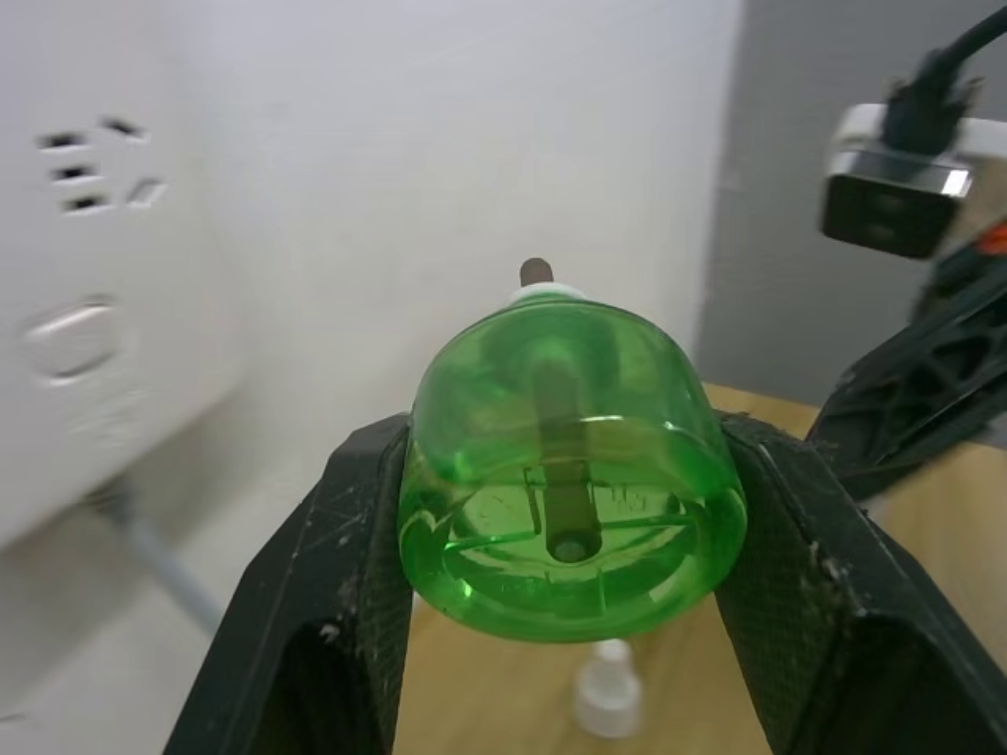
Q1. Trimming the image upward from its lower edge, which of the green bottle @ (571, 502) or the white cap @ (609, 691) is the last to be trimmed off?
A1. the green bottle

Q2. If each object's y is its pixel distance from the top edge of the image, which is nearer zero, the green bottle @ (571, 502) or the white cap @ (609, 691)?
A2. the green bottle

